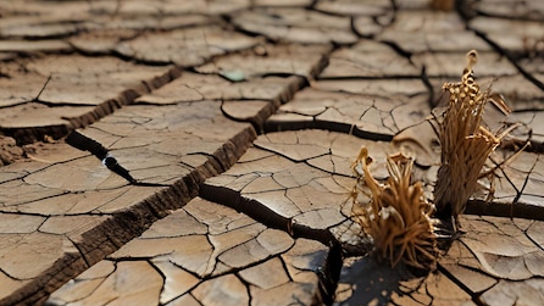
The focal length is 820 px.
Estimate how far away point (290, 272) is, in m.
0.472
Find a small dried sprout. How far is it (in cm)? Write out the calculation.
Position in the image: (464, 143)
Endpoints: (453, 217), (476, 51)
Size in pixels = sqrt((476 - 453)^2 + (217 - 51)^2) = 168 px
Real size: about 10.4 cm
Distance = focal length * real size / size in pixels = 820 * 10.4 / 168 = 50.8 cm
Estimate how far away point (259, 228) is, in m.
0.515
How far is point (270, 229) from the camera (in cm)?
51.3
